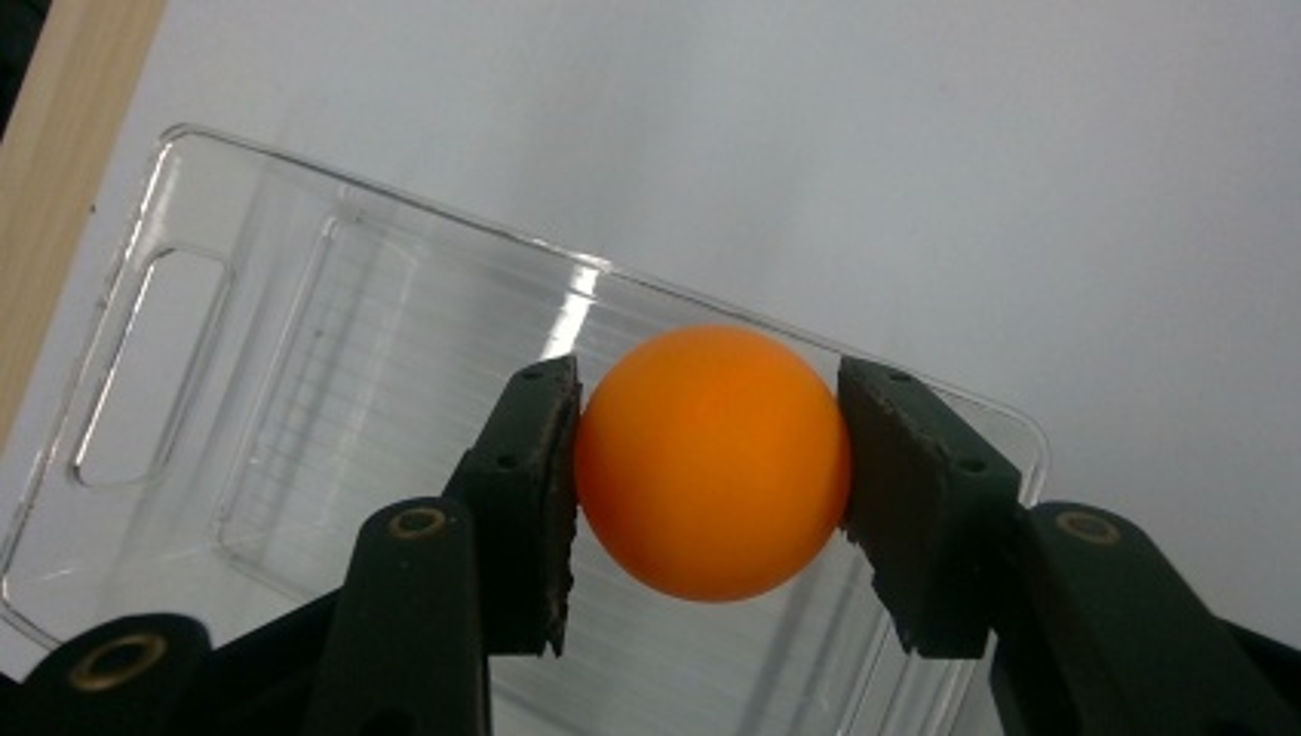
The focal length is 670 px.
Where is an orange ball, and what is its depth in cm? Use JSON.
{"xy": [710, 461], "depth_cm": 7.2}
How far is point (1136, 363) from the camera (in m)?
0.211
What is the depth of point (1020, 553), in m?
0.067
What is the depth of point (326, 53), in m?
0.281
